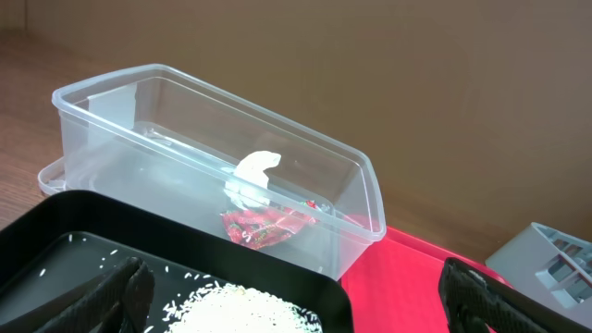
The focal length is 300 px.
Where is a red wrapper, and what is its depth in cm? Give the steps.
Location: (262, 228)
Edge pixels: (227, 231), (304, 226)
Span in the image = √((304 - 227)² + (231 - 226)²) = 77 px
Actual span ≈ 7.4 cm
Depth = focal length · actual span / span in the image = 300 · 7.4 / 77 = 28.8 cm
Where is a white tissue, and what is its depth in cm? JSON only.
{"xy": [262, 160], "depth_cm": 38.0}
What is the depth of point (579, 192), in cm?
62.2
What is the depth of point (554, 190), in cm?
62.4
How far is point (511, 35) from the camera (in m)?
0.502
